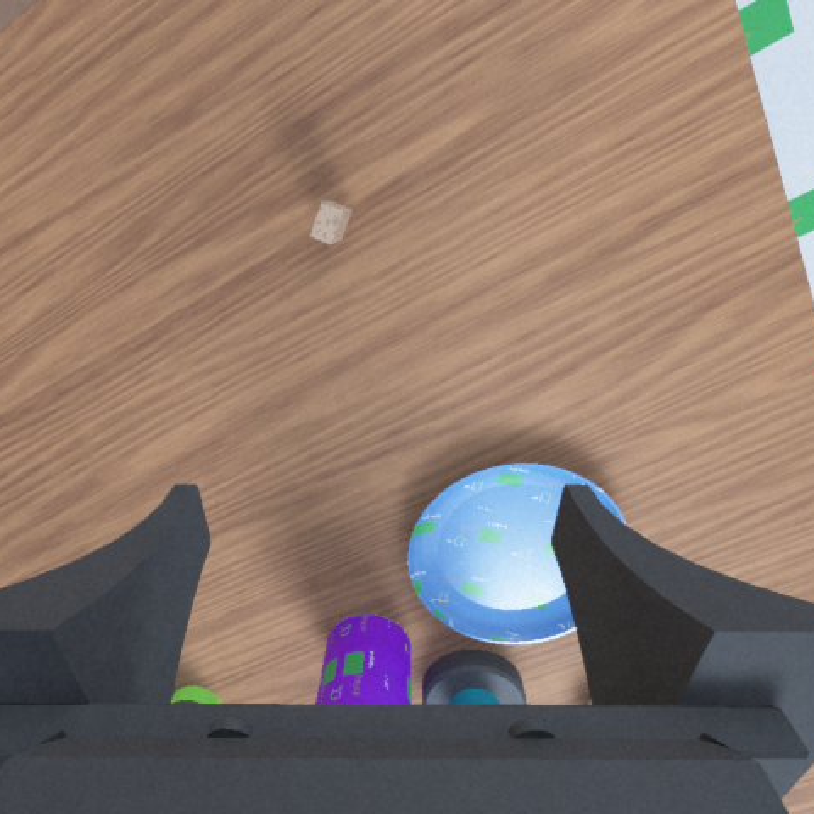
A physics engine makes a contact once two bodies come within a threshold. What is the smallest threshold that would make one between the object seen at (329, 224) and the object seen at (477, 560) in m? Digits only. 0.183
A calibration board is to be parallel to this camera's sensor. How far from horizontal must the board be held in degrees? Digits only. 21
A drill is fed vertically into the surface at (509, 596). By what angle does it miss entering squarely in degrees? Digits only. 0
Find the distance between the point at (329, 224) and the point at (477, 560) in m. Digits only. 0.278
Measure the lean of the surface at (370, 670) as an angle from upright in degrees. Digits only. 0
